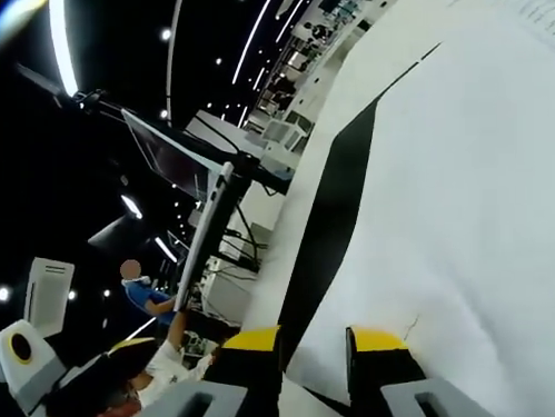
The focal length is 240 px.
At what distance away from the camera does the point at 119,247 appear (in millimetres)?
1339

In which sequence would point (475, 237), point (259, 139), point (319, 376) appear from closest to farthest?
point (475, 237) → point (319, 376) → point (259, 139)

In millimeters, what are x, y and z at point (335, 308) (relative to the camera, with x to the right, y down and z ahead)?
(38, 68, 145)

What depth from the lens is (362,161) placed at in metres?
0.219

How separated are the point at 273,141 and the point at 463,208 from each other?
340.4cm

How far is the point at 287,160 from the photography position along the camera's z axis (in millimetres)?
3515

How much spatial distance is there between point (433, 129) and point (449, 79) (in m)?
0.051

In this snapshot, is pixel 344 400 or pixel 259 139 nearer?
pixel 344 400

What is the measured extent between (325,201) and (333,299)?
0.433 ft

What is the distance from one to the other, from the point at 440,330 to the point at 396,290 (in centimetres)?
3.7

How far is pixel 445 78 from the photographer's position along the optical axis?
0.127 meters

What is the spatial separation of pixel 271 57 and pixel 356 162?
18.893 feet

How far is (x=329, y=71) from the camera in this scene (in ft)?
7.069

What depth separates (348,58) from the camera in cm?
70.7

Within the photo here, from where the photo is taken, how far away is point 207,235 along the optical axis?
381 millimetres

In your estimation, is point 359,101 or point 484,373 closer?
point 484,373

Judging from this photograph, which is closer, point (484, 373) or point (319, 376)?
point (484, 373)

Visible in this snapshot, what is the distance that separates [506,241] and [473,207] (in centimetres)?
2.5

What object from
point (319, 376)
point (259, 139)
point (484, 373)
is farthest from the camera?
point (259, 139)

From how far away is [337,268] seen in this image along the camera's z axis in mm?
172

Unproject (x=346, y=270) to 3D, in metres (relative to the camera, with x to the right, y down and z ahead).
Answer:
(0.048, 0.044, 0.157)

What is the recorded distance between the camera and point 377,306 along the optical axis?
108 mm

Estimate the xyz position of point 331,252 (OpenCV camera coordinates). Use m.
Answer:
(0.046, 0.038, 0.193)
